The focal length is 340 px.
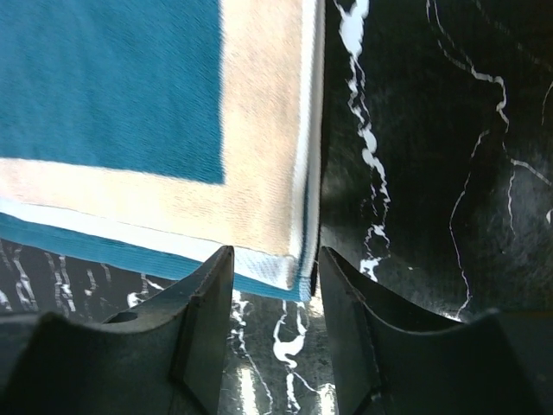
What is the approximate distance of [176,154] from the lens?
20.1 cm

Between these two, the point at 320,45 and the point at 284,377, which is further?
the point at 284,377

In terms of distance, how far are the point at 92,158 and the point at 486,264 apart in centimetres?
24.4

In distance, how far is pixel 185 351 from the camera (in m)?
0.073

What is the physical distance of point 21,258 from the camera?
1.081 feet

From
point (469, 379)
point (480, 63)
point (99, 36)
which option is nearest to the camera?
point (469, 379)

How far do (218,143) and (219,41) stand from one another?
0.053 metres

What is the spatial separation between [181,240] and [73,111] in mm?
122

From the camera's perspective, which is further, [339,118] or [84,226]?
[84,226]

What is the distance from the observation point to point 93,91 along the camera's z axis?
221 mm

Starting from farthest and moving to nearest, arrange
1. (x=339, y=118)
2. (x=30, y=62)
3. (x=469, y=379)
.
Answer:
(x=30, y=62) > (x=339, y=118) > (x=469, y=379)

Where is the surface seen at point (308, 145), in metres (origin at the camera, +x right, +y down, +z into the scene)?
(0.014, -0.032, 0.165)

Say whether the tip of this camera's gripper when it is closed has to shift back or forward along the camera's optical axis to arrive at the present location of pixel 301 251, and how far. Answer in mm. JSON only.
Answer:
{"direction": "forward", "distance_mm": 32}

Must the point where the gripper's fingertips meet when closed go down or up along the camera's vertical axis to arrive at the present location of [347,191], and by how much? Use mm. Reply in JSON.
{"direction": "up", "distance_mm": 29}

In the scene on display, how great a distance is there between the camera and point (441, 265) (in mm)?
161

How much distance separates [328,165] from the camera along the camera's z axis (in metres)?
0.175

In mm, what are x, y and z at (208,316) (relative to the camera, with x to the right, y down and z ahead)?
(-20, 30, 96)

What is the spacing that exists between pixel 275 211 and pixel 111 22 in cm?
15.5

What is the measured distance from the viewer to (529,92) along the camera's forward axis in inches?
5.23

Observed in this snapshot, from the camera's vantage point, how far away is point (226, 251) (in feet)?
0.457

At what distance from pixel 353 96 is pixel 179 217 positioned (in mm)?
123

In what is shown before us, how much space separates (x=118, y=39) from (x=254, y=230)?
144 mm

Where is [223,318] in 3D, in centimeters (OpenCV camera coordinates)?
(-2.0, 3.8, 11.9)

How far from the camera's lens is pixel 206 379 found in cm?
9.3

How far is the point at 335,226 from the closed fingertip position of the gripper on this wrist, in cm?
4.5

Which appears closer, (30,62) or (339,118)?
(339,118)

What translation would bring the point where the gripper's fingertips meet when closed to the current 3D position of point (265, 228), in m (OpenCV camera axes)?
(-0.006, -0.010, 0.036)
